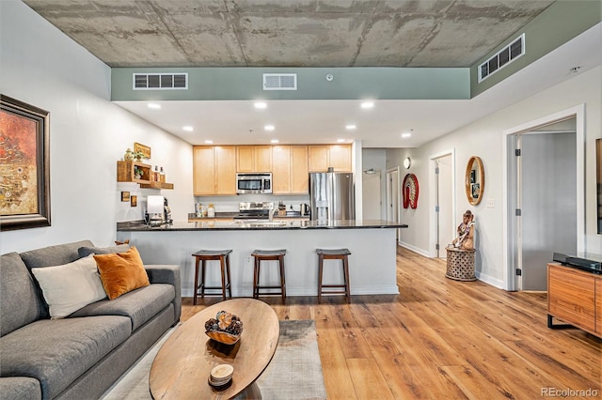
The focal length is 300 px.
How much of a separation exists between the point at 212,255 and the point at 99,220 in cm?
130

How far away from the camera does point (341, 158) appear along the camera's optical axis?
249 inches

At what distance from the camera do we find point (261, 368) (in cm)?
143

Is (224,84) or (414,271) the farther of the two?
(414,271)

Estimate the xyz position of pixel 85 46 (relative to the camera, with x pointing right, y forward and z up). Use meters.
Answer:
(-2.25, 3.08, 1.60)

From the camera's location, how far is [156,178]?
446 centimetres

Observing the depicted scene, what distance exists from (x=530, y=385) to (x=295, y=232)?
2.64 metres

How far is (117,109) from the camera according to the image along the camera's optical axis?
3680 millimetres

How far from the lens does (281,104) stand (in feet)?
12.2

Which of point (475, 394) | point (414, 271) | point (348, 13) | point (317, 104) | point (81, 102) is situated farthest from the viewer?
point (414, 271)

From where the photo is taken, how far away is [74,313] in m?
2.12

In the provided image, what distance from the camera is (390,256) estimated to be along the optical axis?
13.0 ft

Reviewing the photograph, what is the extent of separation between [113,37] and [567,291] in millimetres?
4884

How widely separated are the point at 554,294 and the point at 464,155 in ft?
9.04

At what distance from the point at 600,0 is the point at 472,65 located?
1429 mm

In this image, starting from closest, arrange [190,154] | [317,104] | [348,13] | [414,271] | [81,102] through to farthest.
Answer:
1. [348,13]
2. [81,102]
3. [317,104]
4. [414,271]
5. [190,154]

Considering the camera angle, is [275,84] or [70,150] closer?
[70,150]

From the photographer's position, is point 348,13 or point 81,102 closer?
point 348,13

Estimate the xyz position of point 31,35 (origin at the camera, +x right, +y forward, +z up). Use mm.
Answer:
(-2248, 2471, 1377)

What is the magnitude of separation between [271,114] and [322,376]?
3214mm

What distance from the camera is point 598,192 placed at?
2.69m

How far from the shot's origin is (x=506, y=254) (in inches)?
158

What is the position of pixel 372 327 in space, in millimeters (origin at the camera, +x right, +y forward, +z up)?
(701, 2887, -1242)
